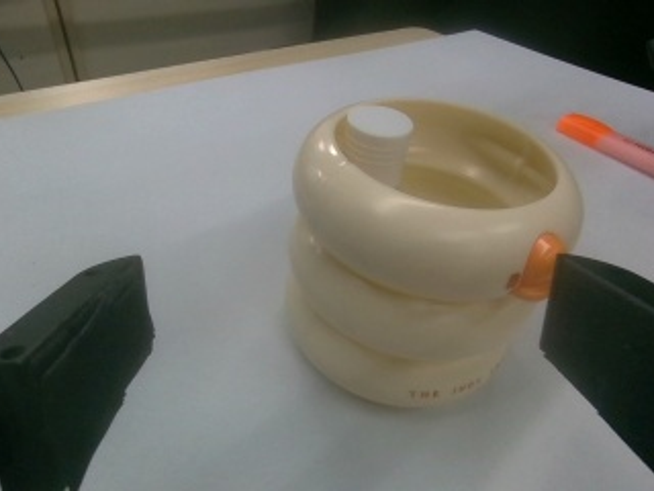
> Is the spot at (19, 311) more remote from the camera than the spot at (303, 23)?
no
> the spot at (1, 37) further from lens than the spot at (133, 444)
yes
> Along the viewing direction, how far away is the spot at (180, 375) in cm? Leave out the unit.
19.0
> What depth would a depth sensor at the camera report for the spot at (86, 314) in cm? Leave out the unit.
6.4
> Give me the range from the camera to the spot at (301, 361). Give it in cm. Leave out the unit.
20.3
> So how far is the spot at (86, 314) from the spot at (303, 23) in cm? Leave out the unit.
189.7
